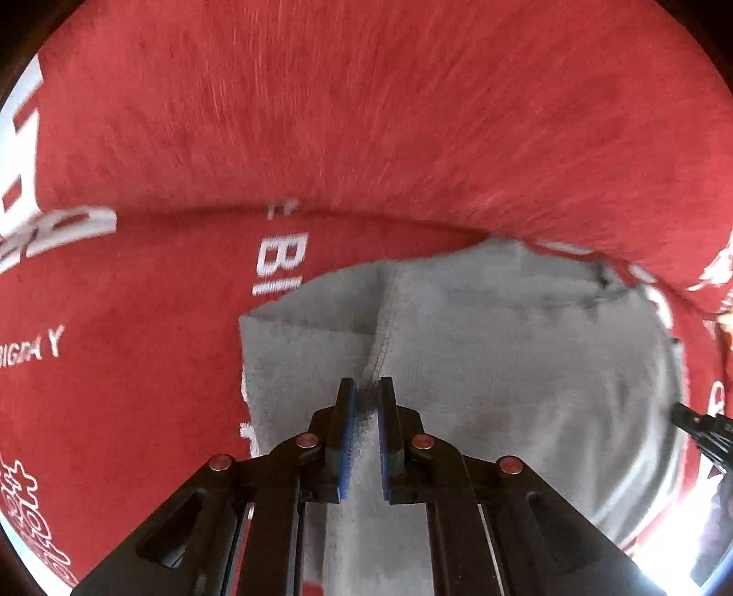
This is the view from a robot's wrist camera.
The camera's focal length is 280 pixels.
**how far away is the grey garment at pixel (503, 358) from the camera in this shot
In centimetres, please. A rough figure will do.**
Depth: 16 cm.

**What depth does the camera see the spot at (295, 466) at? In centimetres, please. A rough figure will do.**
It's roughly 7 cm from the lens.

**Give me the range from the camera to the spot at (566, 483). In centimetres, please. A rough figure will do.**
Close to 12 cm.

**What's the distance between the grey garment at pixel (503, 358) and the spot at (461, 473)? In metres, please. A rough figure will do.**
~0.12 m

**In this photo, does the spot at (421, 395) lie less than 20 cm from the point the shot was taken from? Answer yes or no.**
yes

